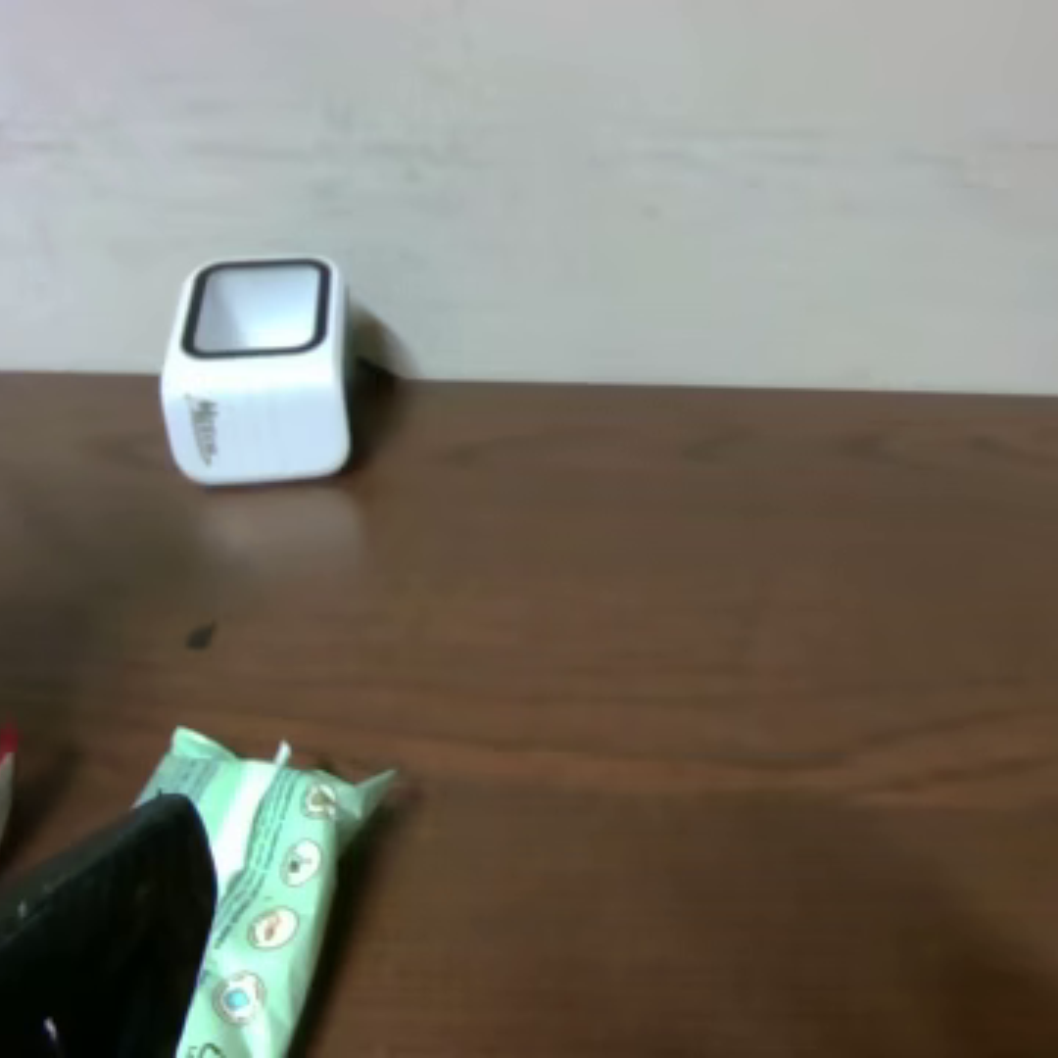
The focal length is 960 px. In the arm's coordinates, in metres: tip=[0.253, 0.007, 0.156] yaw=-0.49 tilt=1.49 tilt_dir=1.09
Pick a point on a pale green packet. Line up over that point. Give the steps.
Pale green packet: at (280, 812)
Going straight down, the gripper lands: below the picture
Offset right in the picture: about -0.110 m
Offset up in the picture: about 0.124 m
Picture right, in the arm's axes = (cos(yaw), sin(yaw)) = (cos(-0.49), sin(-0.49)) = (0.882, -0.471)
Picture up, in the arm's axes = (-sin(yaw), cos(yaw)) = (0.471, 0.882)
Move = offset right * picture right + offset up * picture up = -0.110 * (0.882, -0.471) + 0.124 * (0.471, 0.882) = (-0.039, 0.161) m
Goal = tip + move = (0.253, 0.007) + (-0.039, 0.161) = (0.214, 0.168) m
Length of the move = sqrt((-0.039)^2 + 0.161^2) = 0.166 m
Lined up to begin with (within 0.02 m)? 0.166 >= 0.02, so no
